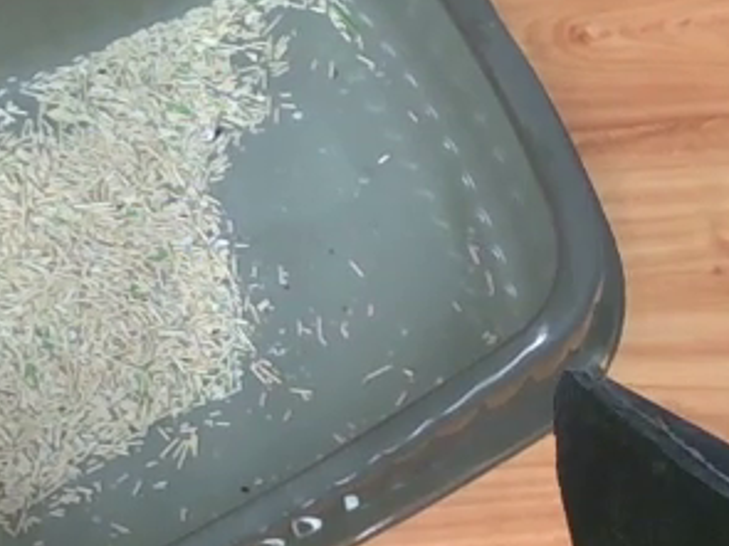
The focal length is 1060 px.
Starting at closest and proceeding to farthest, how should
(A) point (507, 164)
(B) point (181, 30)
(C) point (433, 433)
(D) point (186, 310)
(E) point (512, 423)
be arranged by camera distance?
(C) point (433, 433)
(E) point (512, 423)
(A) point (507, 164)
(D) point (186, 310)
(B) point (181, 30)

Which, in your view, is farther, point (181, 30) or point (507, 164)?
point (181, 30)

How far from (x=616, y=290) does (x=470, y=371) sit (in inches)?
3.15

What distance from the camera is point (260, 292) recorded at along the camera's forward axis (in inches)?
17.89

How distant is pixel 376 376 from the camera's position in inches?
17.87

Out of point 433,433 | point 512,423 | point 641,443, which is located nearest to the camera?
point 641,443

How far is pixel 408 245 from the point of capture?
0.467 m

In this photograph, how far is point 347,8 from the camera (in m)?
0.484

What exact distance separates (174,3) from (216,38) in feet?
0.080

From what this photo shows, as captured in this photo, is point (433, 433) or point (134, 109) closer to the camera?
point (433, 433)

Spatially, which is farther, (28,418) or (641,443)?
(28,418)

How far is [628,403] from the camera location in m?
0.130

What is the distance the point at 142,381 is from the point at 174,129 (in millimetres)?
113

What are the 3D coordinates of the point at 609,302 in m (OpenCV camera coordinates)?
(0.087, 0.011, 0.397)

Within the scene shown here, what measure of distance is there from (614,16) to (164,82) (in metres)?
0.213

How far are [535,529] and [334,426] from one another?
3.70 inches

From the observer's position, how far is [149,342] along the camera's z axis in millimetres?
444

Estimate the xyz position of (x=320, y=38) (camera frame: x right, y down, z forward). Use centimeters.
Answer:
(-2.1, -10.7, 48.4)

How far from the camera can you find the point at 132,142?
0.463 m

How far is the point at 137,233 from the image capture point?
0.453 metres

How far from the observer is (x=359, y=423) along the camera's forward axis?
449mm

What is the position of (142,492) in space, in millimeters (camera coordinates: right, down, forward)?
(-93, 91, 431)

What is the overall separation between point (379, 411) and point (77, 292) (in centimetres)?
13.8
